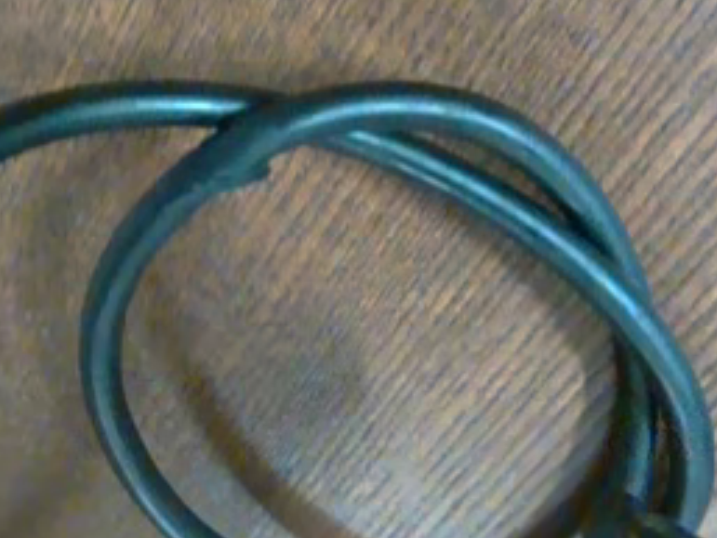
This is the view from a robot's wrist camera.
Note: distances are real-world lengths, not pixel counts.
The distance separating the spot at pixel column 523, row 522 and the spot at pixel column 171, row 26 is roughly 0.090 m.
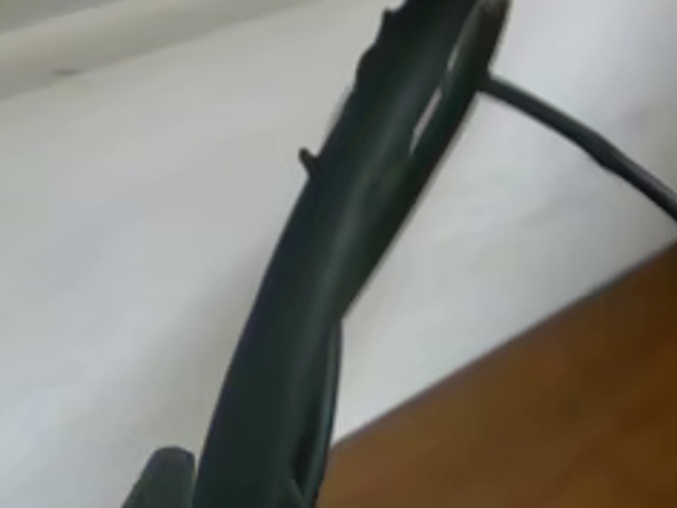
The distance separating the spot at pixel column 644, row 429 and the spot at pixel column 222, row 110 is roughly 0.455 m.
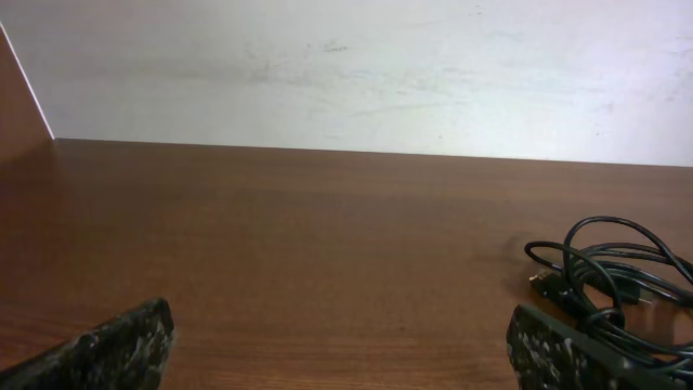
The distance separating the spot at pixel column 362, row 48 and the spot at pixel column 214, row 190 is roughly 0.307 m.
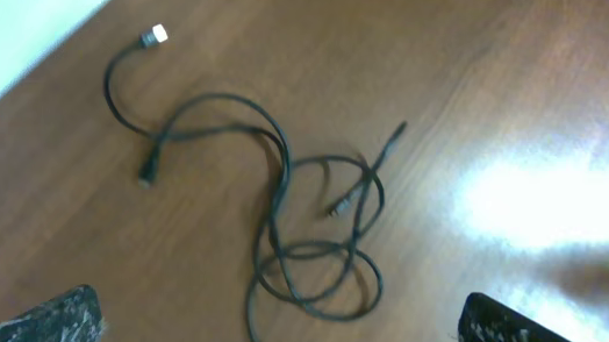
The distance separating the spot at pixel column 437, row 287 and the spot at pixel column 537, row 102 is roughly 0.293 m.
